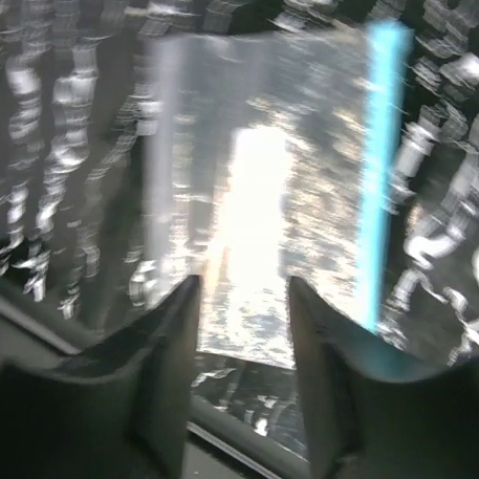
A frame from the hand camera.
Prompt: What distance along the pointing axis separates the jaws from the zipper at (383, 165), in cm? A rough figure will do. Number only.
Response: 12

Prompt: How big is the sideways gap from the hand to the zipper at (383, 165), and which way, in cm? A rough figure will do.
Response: right 9

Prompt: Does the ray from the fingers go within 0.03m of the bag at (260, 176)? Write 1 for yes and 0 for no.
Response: 0

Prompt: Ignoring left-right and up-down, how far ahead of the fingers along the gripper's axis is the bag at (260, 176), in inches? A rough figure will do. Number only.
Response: 5

